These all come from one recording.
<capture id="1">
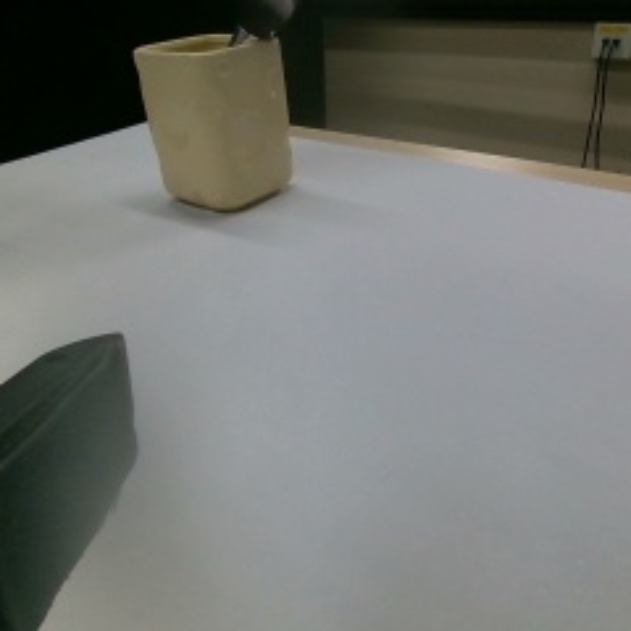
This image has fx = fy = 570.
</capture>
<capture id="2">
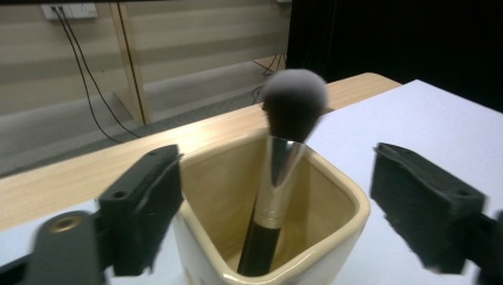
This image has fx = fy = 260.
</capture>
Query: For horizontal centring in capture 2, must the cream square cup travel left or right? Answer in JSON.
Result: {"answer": "left"}
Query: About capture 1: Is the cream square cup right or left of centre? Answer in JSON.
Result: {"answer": "left"}
